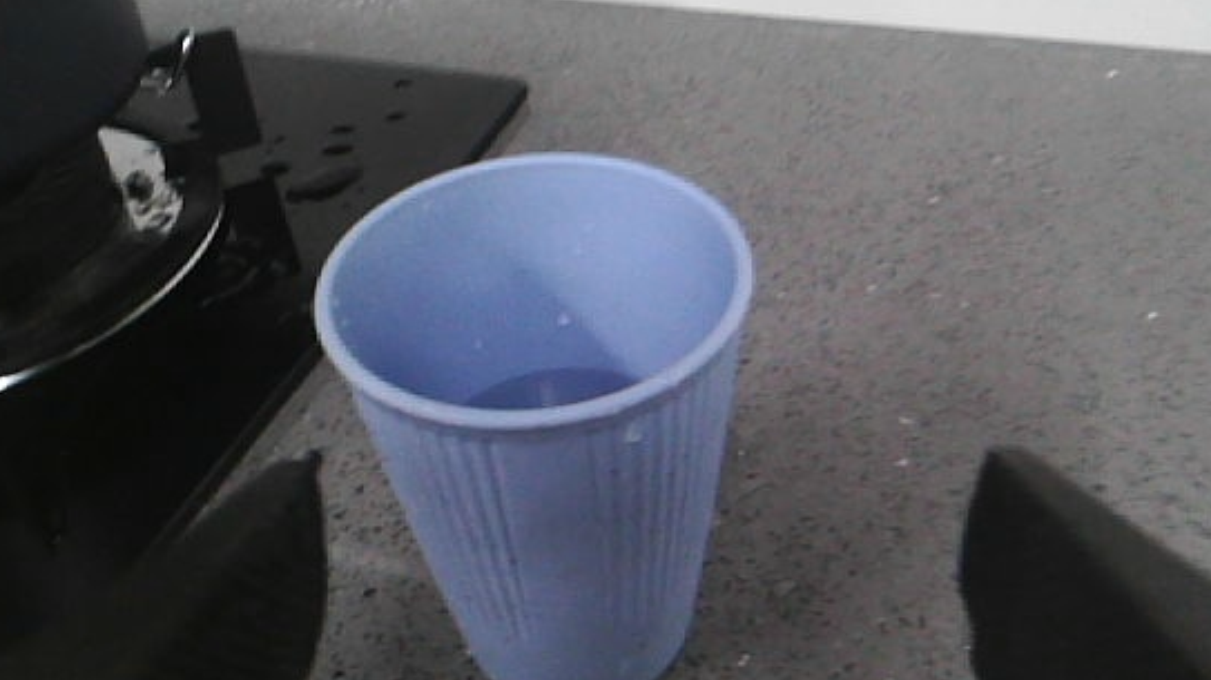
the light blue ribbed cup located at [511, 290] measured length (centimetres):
11.2
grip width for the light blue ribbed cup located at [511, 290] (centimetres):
7.1
